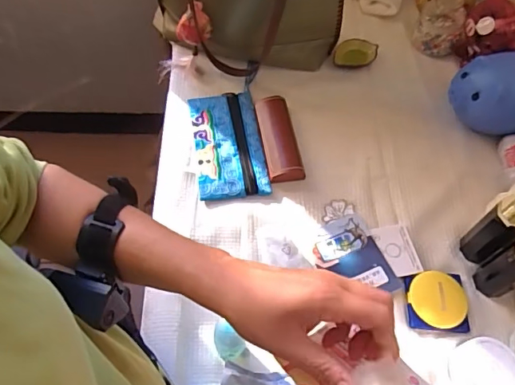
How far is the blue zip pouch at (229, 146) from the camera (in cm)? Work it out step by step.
Endpoints: (221, 94), (236, 198)
True size ≈ 17.9 cm
Size in the image = √((236 − 221)² + (198 − 94)²) = 105 px
Focal length ≈ 480 px
Distance from the camera = focal length × true size / size in the image = 480 × 17.9 / 105 = 81.8 cm
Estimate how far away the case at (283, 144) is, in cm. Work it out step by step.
Endpoints: (270, 96), (288, 181)
True size ≈ 14.9 cm
Size in the image = √((288 − 270)² + (181 − 96)²) = 87 px
Distance from the camera = focal length × true size / size in the image = 480 × 14.9 / 87 = 82.2 cm
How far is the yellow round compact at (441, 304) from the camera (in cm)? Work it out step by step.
Endpoints: (406, 299), (468, 299)
True size ≈ 8.7 cm
Size in the image = 468 − 406 = 62 px
Distance from the camera = focal length × true size / size in the image = 480 × 8.7 / 62 = 67.4 cm
